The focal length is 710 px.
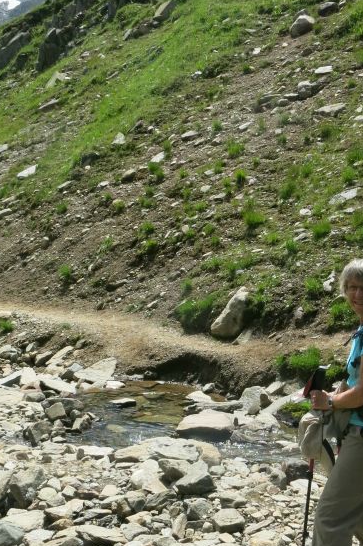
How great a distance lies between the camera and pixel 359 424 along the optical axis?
5477 mm

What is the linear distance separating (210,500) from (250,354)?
6107mm

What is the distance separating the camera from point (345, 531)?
5.60m

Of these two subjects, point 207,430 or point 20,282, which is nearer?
point 207,430

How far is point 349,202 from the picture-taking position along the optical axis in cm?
1754

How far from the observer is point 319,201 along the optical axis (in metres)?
18.3

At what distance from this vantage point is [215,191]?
852 inches

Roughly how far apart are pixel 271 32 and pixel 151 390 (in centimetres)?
1819

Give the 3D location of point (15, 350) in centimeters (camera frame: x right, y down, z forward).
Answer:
(-438, 206, 1927)

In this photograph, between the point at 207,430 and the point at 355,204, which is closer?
the point at 207,430

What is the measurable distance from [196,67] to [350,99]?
9102 mm

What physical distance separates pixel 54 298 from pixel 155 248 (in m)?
3.62

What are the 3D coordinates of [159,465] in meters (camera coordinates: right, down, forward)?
(-0.31, 2.72, 10.11)

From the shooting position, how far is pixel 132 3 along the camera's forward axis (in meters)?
41.8

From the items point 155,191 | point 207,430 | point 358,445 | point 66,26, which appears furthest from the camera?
point 66,26

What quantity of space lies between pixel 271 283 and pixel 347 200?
10.6 feet

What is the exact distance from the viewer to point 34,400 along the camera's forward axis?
14751 mm

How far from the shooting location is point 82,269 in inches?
893

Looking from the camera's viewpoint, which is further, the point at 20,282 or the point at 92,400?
the point at 20,282

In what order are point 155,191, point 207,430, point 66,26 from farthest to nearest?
point 66,26, point 155,191, point 207,430

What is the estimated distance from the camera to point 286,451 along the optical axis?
11338 mm

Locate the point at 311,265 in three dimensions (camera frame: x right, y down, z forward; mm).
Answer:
(2958, -171, 16099)

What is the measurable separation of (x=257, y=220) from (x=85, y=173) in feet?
33.0
